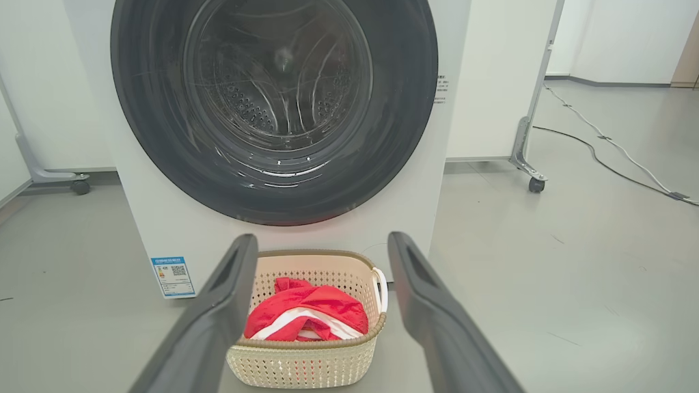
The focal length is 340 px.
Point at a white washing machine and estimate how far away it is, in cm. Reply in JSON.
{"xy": [272, 51], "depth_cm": 50.3}
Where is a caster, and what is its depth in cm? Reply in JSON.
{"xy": [536, 184], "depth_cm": 109.6}
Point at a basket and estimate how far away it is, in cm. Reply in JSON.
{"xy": [272, 363], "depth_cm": 46.7}
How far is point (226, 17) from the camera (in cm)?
47.8
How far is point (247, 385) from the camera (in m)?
0.541
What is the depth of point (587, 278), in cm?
73.8
